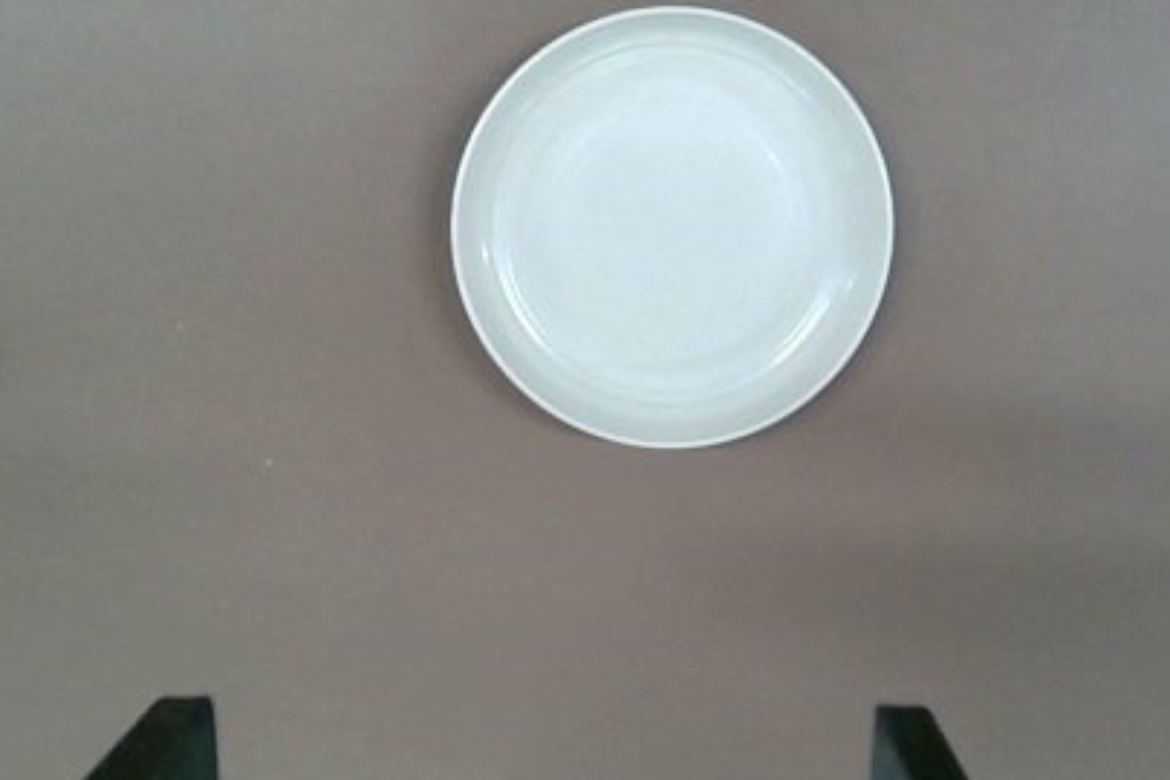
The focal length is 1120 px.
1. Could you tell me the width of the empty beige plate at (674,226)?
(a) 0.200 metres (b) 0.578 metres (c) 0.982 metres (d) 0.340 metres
(a) 0.200 metres
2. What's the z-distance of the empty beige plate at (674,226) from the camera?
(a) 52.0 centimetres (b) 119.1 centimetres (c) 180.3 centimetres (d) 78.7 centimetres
(a) 52.0 centimetres
